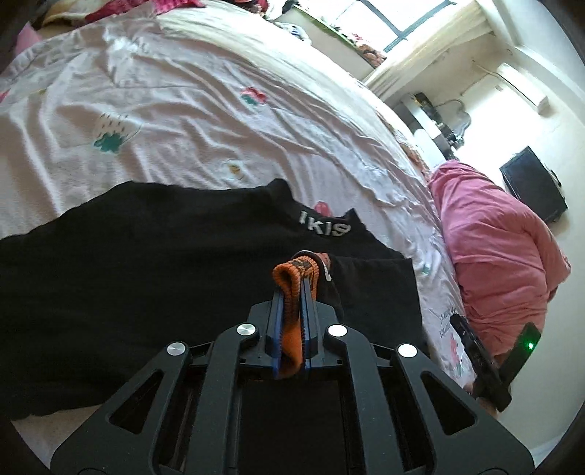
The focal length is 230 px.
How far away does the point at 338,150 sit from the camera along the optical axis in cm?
44.4

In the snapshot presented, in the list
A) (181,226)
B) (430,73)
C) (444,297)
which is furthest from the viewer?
(430,73)

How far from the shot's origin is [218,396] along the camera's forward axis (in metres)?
0.043

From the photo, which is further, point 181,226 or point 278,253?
point 278,253

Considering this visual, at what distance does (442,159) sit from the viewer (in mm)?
1886

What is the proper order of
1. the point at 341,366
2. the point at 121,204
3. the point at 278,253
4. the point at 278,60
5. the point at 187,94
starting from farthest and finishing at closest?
1. the point at 278,60
2. the point at 187,94
3. the point at 278,253
4. the point at 121,204
5. the point at 341,366

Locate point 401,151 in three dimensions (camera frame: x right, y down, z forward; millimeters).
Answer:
(482, -360, 868)

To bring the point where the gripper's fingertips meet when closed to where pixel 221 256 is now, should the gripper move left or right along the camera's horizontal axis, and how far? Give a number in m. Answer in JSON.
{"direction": "left", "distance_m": 0.059}

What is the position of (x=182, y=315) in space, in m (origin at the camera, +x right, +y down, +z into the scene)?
(-0.076, 0.058, 0.136)

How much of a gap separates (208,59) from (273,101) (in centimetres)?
16.8

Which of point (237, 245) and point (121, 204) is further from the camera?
point (237, 245)

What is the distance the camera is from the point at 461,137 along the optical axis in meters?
2.006

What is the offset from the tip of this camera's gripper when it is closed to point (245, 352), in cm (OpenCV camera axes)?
(-1.6, 0.6, -6.2)

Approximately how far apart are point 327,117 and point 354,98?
21.34 inches

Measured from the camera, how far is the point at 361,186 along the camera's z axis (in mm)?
420

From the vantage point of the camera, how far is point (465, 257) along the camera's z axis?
0.546m

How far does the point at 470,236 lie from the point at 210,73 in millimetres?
802

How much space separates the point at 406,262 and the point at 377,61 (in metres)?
2.882

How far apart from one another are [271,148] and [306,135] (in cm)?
12.2

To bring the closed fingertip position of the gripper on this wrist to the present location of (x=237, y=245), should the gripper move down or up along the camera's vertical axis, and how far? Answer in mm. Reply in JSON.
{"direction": "up", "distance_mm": 24}

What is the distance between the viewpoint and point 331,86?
0.740 metres

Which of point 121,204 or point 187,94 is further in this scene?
point 187,94

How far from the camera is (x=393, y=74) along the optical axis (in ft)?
6.775

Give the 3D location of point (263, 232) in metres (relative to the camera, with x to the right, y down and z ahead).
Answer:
(-0.028, 0.000, 0.223)

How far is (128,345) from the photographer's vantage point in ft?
0.311

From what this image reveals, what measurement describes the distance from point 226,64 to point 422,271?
0.606 metres

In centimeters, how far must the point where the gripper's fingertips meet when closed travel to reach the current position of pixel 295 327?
3.0
